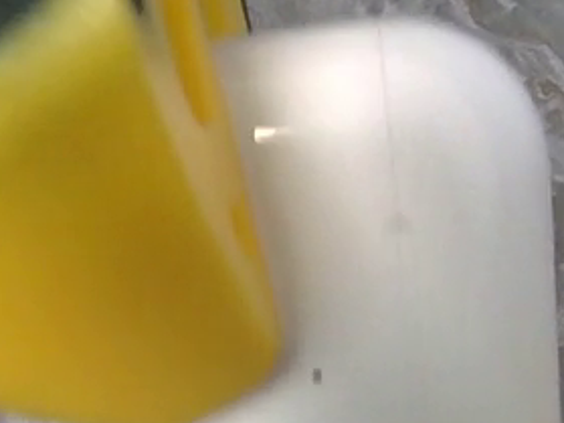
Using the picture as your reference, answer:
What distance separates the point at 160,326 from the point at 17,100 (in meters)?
0.023

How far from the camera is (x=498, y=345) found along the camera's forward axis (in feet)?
0.256

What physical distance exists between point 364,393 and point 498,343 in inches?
0.55

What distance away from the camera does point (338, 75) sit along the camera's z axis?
0.238ft

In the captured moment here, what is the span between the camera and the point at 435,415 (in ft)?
0.253

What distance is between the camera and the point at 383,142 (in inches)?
2.82

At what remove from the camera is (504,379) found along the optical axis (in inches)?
3.10

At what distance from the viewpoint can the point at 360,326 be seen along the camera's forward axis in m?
0.075

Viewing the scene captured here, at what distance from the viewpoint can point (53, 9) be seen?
4.1cm

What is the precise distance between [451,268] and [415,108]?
0.050 ft

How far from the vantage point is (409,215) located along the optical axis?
0.239ft

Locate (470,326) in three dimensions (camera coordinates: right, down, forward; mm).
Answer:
(18, 11, 76)

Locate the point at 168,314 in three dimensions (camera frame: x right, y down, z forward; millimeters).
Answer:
(-8, 8, 59)

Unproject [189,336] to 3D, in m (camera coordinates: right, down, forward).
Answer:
(-0.007, 0.010, 0.062)

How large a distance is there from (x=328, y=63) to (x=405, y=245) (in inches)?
0.72

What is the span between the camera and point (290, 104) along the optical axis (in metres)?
0.073
